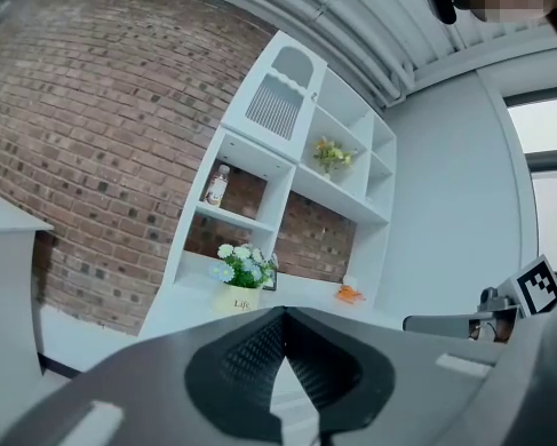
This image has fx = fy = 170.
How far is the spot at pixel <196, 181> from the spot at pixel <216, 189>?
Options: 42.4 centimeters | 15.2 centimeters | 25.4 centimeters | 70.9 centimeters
15.2 centimeters
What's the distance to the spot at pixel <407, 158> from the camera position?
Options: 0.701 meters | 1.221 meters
1.221 meters
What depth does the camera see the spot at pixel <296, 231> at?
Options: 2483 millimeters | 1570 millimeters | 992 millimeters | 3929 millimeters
992 millimeters
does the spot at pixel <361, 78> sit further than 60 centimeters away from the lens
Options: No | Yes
Yes
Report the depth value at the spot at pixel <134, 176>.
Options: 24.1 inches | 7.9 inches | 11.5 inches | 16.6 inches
24.1 inches
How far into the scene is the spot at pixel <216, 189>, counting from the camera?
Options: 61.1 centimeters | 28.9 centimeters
61.1 centimeters
